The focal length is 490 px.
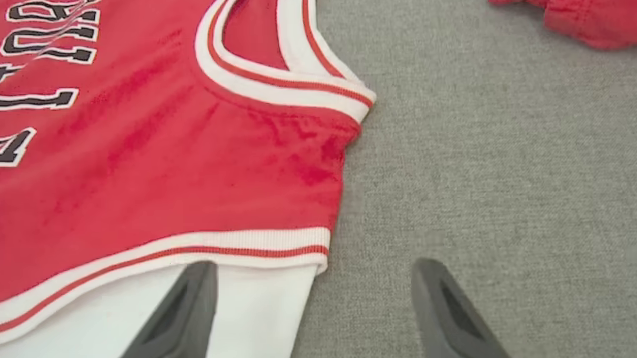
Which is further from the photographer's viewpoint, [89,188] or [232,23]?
[232,23]

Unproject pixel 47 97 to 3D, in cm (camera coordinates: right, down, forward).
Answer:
(-13.3, -4.0, 24.6)

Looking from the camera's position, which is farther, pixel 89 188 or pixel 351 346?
pixel 89 188

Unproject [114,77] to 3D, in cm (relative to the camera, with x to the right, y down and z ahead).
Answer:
(-9.9, -4.9, 24.6)

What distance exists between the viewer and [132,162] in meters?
0.213

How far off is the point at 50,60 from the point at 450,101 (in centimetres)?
20.6

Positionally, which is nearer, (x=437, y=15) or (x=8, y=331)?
(x=8, y=331)

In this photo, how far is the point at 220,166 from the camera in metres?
0.204

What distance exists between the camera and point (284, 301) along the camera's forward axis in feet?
0.543

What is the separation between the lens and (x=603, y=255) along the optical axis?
166 mm

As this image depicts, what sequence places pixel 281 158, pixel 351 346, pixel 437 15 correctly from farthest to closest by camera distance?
1. pixel 437 15
2. pixel 281 158
3. pixel 351 346

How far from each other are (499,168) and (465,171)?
1.3 cm

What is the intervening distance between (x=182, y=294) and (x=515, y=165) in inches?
5.69

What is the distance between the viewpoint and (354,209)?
7.40 inches

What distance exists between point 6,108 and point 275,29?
0.451 ft

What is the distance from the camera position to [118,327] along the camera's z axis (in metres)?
0.169

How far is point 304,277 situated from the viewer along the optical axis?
16.9 centimetres

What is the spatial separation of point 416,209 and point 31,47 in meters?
0.233

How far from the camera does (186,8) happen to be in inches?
11.13

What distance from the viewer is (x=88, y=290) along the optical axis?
0.581ft

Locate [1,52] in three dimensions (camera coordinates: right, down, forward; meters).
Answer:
(-0.176, -0.070, 0.280)

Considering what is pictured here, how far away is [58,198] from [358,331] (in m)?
0.135

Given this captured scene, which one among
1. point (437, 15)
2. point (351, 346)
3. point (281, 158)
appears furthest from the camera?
point (437, 15)
